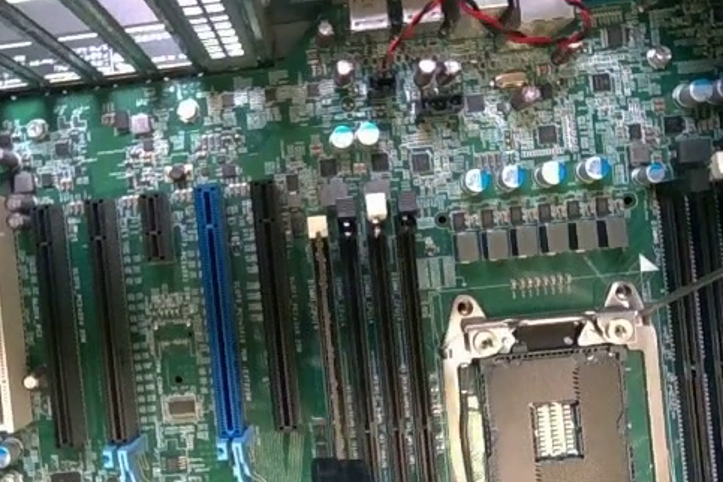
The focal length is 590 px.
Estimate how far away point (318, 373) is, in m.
0.217
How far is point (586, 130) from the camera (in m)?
0.211
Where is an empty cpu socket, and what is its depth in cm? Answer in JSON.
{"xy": [556, 427], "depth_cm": 21.1}
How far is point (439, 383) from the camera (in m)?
0.214
